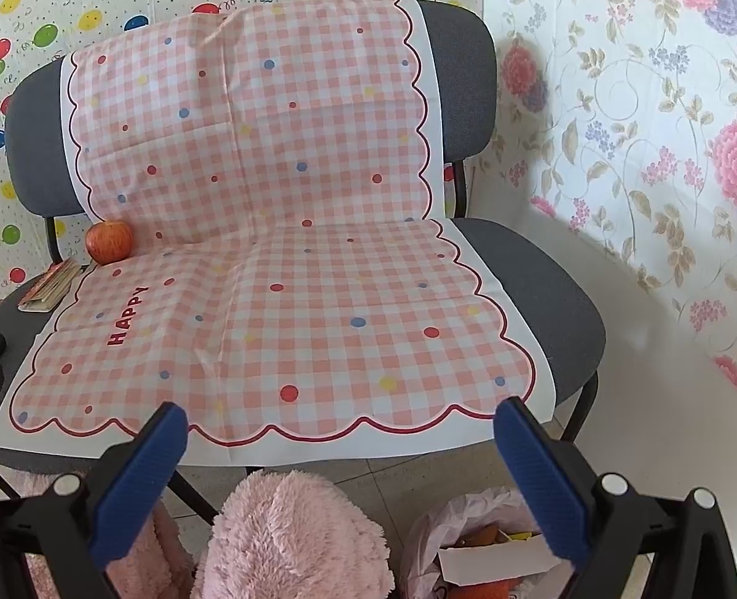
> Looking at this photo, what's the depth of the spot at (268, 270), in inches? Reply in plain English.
Depth: 17.4 in.
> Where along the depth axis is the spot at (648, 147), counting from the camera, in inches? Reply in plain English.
The camera is 17.3 in from the spot at (648, 147).
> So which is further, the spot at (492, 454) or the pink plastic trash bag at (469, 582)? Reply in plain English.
Looks like the spot at (492, 454).
